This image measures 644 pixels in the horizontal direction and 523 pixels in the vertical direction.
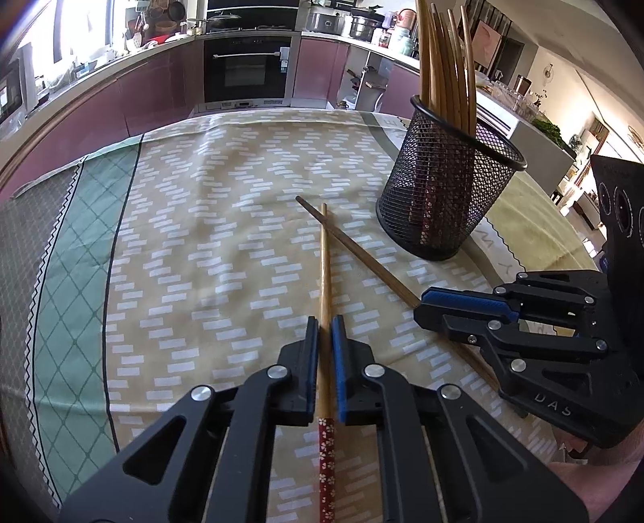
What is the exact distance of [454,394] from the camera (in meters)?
0.064

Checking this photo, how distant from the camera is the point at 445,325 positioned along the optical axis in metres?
0.116

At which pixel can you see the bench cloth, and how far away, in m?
[193, 225], 0.159 m

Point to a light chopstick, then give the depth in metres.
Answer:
(324, 258), 0.157 metres

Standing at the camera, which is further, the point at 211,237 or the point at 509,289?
the point at 211,237

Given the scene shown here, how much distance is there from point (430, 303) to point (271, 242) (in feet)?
0.349

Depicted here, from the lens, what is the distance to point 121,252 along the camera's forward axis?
134mm

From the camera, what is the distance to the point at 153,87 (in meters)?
0.851

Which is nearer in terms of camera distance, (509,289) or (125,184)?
(509,289)

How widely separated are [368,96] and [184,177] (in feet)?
5.554

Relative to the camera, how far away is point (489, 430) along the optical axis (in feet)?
0.151

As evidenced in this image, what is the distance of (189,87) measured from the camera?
60.78 inches

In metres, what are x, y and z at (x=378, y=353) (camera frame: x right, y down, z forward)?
(0.031, 0.052, 0.130)

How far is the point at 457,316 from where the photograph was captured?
115 mm

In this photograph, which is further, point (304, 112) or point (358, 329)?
point (304, 112)

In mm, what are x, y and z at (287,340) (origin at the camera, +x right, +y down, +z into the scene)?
(-19, 43, 127)

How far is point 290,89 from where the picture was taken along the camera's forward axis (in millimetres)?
1909

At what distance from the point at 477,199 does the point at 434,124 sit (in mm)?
55

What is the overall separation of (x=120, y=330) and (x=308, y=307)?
0.118 m
